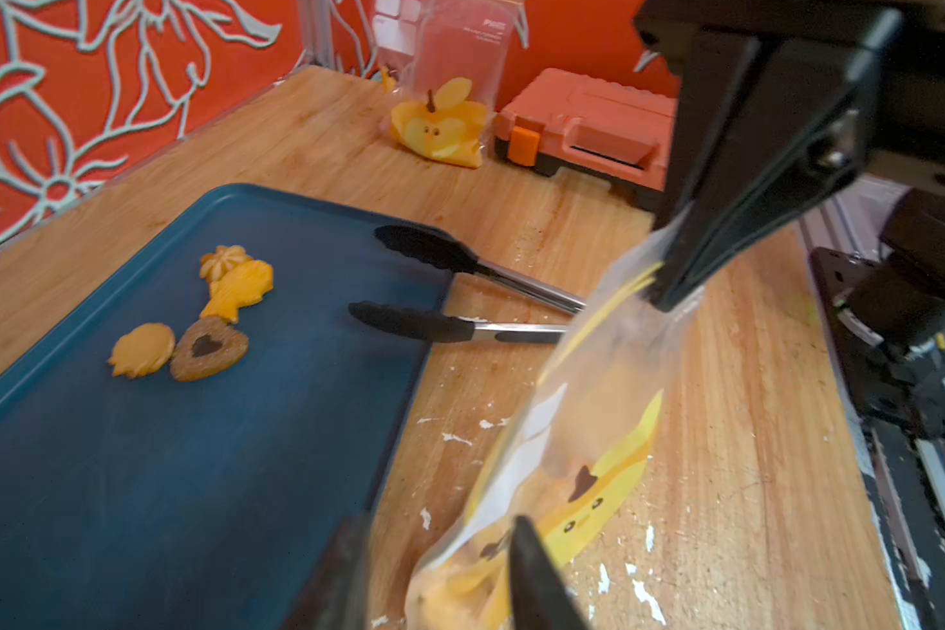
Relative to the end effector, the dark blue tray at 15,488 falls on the left.
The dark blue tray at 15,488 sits 26cm from the camera.
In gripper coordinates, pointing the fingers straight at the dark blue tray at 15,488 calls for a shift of 25cm left and 12cm down.
